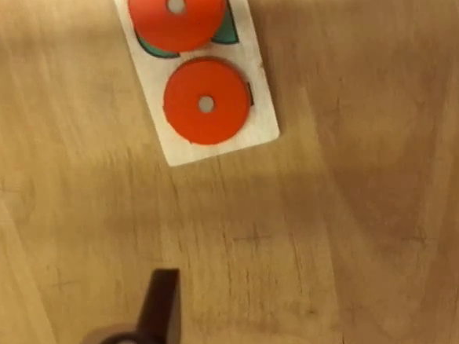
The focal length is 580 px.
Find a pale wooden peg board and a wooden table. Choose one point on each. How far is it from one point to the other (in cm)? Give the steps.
Pale wooden peg board: at (231, 143), depth ≈ 25.8 cm
Wooden table: at (37, 121), depth ≈ 26.7 cm
Difference across the image ≈ 9.1 cm
Depth difference = 26.7 - 25.8 = 0.9 cm
Total distance = √(difference across the image² + depth difference²) = √(9.1² + 0.9²) = 9.1 cm
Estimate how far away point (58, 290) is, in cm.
30.0
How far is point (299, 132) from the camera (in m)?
0.269
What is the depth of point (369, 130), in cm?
26.8
